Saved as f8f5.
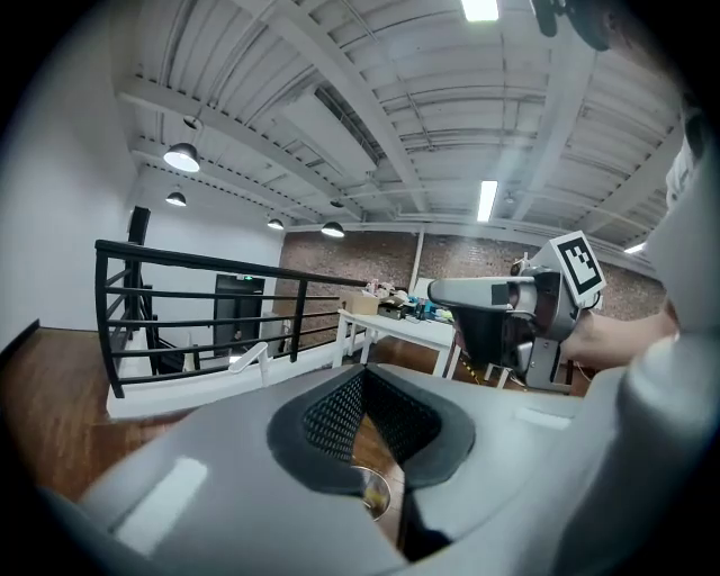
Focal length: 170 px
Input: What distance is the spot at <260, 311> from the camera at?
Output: 6.29 meters
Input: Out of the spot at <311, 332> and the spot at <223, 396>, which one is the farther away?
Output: The spot at <311, 332>
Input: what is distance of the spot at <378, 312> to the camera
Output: 1.34 meters
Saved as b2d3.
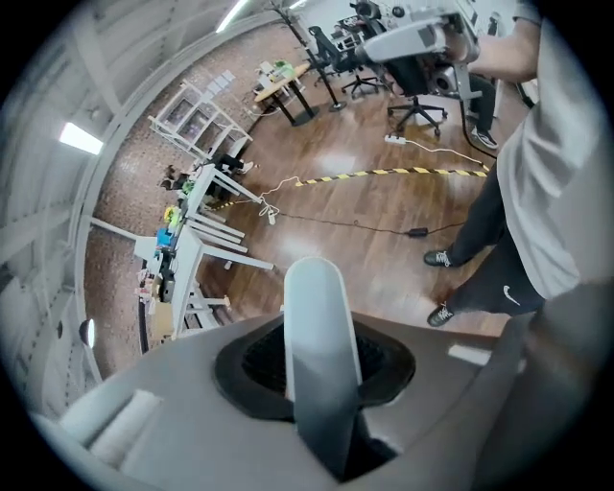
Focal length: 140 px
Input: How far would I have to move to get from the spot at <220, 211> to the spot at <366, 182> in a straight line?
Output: 2.55 meters
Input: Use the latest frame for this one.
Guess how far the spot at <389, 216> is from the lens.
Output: 1.03 meters
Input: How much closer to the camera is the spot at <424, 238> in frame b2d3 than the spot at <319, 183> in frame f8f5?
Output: 2.31 meters
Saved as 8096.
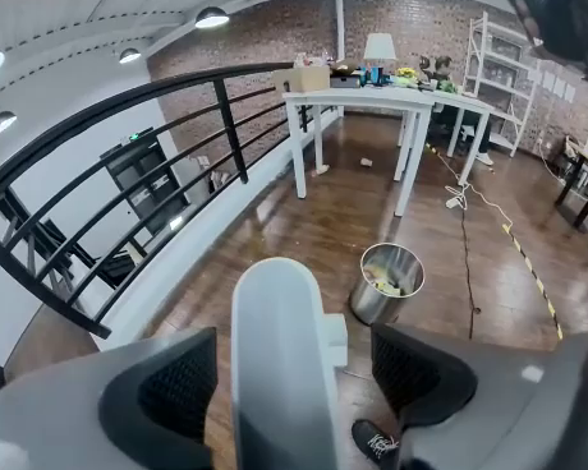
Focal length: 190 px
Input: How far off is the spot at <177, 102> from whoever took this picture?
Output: 4.43 meters
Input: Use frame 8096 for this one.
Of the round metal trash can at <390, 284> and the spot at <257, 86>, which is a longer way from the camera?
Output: The spot at <257, 86>
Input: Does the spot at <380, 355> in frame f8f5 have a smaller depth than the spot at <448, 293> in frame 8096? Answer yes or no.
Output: No
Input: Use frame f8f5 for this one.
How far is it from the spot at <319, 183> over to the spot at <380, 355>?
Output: 3.43 meters
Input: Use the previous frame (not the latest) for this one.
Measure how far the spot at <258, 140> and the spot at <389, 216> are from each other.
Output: 3.19 meters
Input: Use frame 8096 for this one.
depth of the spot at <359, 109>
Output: 3.36 meters
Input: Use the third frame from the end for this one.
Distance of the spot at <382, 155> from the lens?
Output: 2.33 meters
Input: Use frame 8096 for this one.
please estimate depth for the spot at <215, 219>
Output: 1.28 meters
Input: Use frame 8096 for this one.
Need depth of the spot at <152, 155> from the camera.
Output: 5.17 meters
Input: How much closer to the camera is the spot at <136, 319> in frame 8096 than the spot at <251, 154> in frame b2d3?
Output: 1.80 meters
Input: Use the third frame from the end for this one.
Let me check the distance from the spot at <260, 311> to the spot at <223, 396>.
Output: 6.25 meters
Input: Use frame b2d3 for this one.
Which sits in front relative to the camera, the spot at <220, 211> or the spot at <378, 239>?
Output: The spot at <378, 239>
